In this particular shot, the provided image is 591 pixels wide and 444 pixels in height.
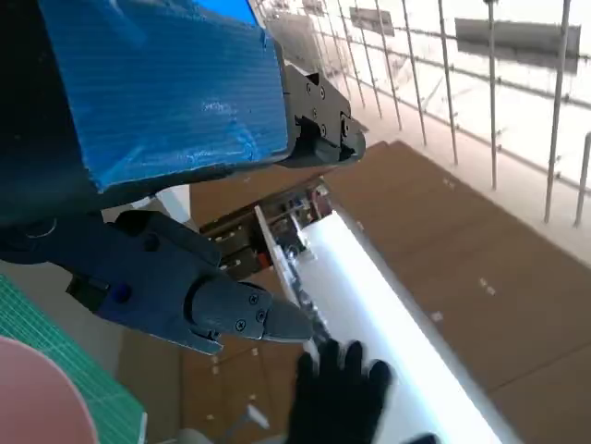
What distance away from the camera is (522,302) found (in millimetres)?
1864

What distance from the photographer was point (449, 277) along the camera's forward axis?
7.019 feet

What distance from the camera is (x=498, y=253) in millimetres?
2136

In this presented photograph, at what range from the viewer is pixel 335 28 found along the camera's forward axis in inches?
174.73

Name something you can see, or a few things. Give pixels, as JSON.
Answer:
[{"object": "glove", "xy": [339, 397]}]

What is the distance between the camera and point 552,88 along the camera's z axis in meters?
2.29

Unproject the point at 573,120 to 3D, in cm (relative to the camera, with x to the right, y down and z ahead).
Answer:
(176.7, -65.4, 226.6)

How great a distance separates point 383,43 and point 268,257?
247.6 cm

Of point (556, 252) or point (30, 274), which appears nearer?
point (30, 274)

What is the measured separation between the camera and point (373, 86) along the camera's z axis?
4.29 meters

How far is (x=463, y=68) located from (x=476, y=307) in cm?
199.9

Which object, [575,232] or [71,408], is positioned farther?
[575,232]

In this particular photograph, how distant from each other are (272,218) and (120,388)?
10.088ft

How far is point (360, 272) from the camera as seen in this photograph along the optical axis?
108.58 inches

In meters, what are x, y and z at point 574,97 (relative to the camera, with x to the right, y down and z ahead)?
(1.707, -0.771, 2.182)

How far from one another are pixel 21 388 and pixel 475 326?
200.0cm

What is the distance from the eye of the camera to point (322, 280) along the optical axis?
283.8 cm

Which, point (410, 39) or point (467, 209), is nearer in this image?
point (467, 209)
